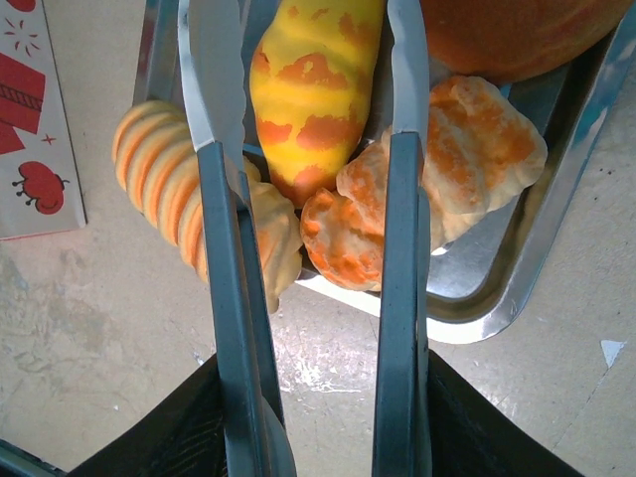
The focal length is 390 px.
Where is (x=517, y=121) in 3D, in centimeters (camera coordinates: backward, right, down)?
(-15.2, 7.8, -4.5)

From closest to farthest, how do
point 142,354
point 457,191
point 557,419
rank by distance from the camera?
point 457,191
point 557,419
point 142,354

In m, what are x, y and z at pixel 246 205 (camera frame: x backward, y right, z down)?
(-0.098, -0.018, -0.008)

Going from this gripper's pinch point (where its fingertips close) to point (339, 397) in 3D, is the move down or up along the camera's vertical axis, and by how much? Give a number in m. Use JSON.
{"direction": "down", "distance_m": 0.069}

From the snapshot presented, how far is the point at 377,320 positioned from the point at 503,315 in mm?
68

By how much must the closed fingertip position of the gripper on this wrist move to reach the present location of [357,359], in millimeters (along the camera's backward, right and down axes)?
(-140, 22, 42)

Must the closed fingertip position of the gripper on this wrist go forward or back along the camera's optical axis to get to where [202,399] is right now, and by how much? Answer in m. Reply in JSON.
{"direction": "back", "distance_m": 0.025}

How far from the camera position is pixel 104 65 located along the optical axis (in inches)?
10.79

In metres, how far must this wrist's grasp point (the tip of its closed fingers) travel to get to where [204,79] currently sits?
0.08

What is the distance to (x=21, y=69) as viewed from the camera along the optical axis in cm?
26.9

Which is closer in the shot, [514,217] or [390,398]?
[390,398]

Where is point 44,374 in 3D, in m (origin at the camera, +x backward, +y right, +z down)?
(-0.355, -0.252, 0.127)

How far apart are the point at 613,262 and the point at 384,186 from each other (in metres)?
0.12

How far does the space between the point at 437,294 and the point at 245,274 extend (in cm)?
14.7

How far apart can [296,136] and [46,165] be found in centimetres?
20.9

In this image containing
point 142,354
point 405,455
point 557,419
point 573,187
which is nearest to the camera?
point 405,455

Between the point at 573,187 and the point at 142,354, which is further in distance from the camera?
the point at 142,354

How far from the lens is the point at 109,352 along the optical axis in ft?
1.04

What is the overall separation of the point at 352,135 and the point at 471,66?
61 millimetres

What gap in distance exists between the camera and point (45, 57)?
0.933 ft

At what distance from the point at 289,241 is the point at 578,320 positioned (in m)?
0.15

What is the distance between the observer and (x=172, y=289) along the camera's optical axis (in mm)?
282

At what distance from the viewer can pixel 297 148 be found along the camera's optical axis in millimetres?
189

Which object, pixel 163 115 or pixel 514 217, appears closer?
pixel 514 217

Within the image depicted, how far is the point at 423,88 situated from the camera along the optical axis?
3.92 inches

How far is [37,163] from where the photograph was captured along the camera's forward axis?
27.5 cm

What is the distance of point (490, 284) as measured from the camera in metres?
0.20
